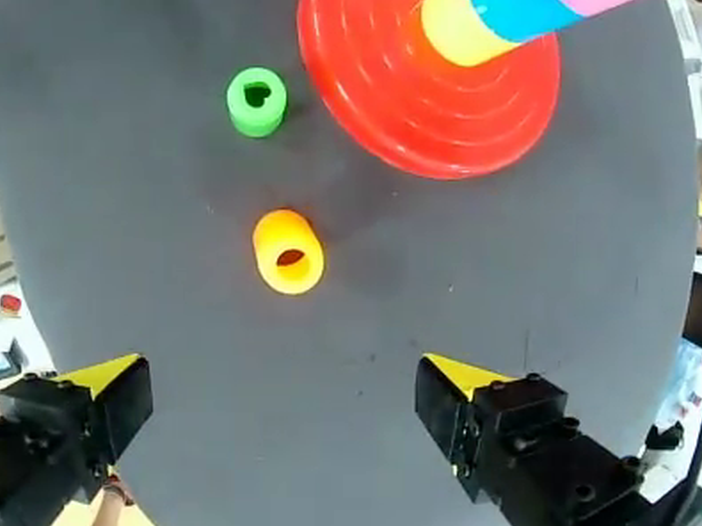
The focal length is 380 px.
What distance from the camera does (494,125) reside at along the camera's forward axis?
7.55 inches

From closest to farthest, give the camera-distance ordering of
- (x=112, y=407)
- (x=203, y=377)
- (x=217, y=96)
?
(x=112, y=407)
(x=217, y=96)
(x=203, y=377)

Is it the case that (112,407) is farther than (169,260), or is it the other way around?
(169,260)

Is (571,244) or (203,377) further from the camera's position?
(571,244)

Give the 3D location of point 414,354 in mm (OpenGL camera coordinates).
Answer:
(44, -62, -249)

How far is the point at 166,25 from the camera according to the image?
0.507 ft

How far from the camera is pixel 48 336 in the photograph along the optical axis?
0.611 ft

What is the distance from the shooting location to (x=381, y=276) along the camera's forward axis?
0.226 m

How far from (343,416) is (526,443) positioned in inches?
8.12

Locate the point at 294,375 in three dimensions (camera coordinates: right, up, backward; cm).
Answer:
(-3.5, -7.3, -23.3)

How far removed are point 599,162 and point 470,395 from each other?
0.879ft

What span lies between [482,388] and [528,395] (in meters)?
0.011

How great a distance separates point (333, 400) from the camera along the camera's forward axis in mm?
246

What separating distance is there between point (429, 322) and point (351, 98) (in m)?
0.149

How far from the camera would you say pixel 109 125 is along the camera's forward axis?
0.163m

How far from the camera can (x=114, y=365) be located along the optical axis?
0.269 ft

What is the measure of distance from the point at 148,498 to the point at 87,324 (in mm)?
176

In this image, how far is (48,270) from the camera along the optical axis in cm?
17.5

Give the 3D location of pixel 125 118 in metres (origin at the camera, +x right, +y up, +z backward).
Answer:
(-0.120, 0.077, -0.164)

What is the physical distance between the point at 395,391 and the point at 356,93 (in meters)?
0.195

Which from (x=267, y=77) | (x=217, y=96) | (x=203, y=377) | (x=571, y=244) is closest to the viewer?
(x=267, y=77)

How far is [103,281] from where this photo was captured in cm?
18.7

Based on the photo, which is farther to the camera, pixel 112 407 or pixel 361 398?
pixel 361 398
